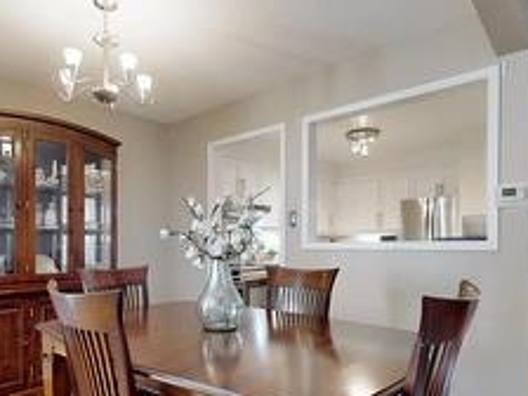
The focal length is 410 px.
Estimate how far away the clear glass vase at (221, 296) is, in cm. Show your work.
Edges: (220, 259), (220, 332)
Physical span ≈ 30.7 cm
Apparent span = 332 - 259 = 73 px
Depth = focal length · physical span / apparent span = 410 · 30.7 / 73 = 172.4 cm
